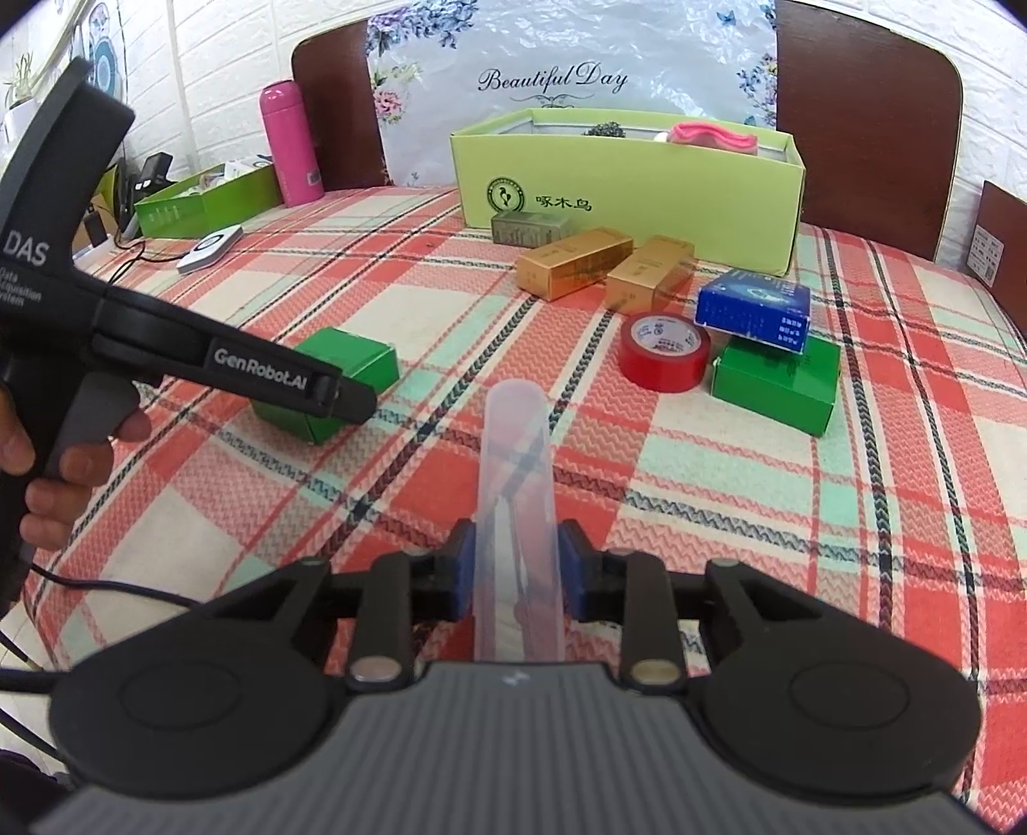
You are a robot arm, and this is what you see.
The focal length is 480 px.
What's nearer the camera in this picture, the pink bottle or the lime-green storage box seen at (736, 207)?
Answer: lime-green storage box
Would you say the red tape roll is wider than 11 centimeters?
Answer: no
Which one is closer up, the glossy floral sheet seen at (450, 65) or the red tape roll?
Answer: red tape roll
